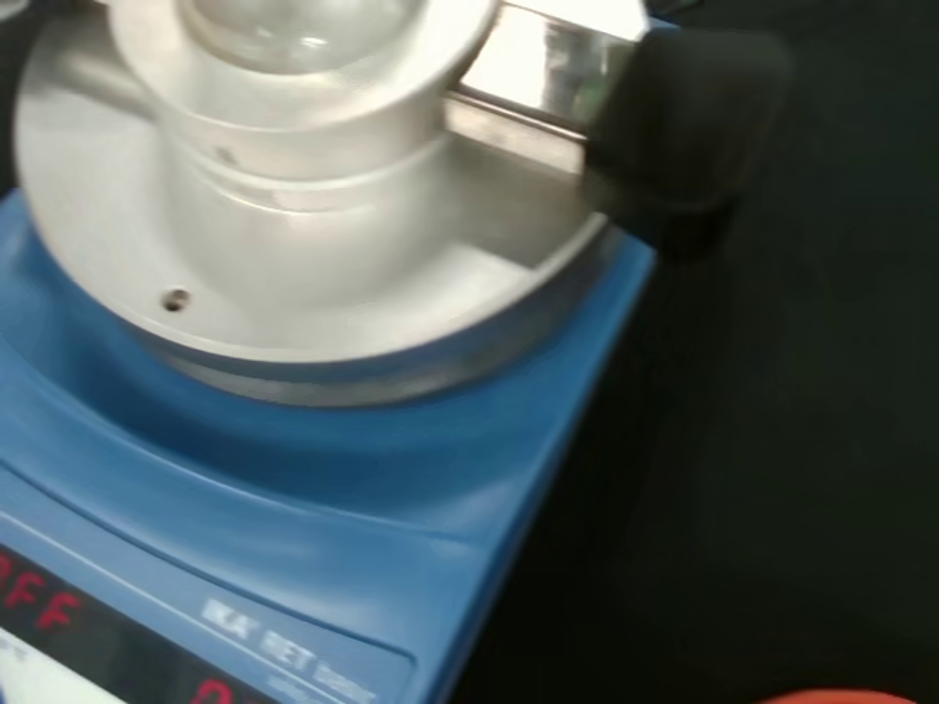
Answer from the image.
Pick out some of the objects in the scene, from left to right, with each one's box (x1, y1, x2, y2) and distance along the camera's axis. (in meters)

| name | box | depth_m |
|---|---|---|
| blue hotplate stirrer | [0, 0, 786, 704] | 0.180 |
| silver metal heating block | [16, 0, 648, 406] | 0.185 |

